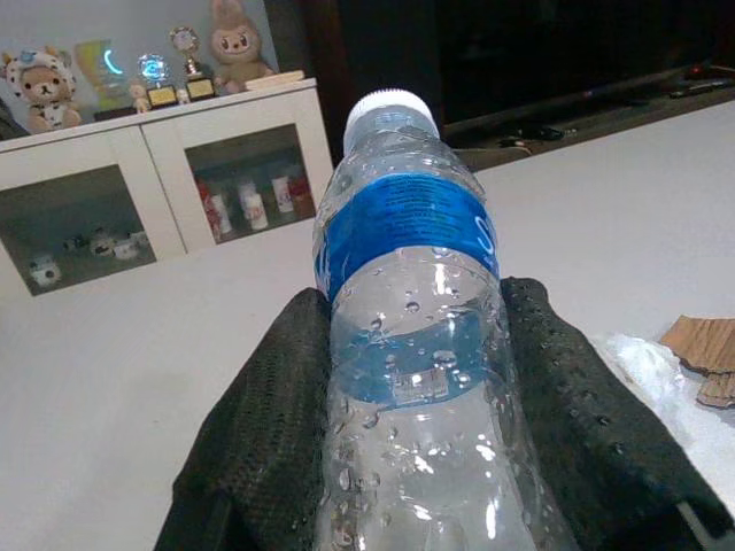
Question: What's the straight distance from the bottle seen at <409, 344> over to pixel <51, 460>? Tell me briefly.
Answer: Somewhere around 12.5 inches.

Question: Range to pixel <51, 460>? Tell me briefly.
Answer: Looks like 11.6 inches.

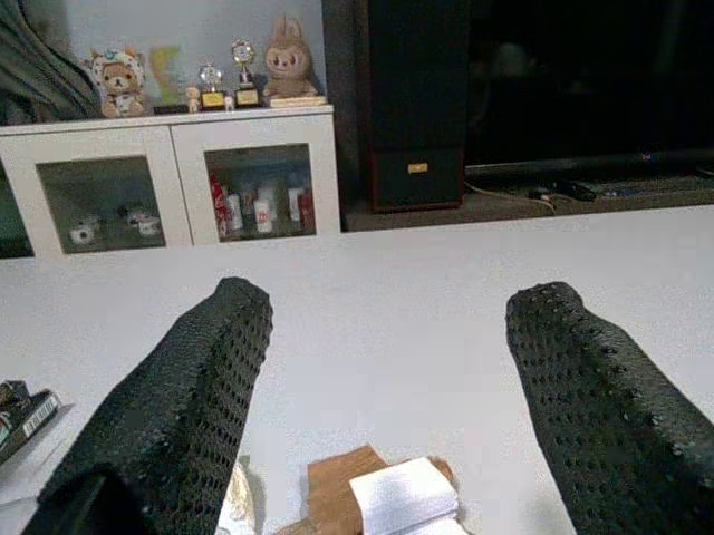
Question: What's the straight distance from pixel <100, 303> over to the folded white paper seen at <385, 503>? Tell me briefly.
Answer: Somewhere around 17.0 inches.

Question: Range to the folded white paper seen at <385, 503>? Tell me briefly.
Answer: Looks like 7.9 inches.

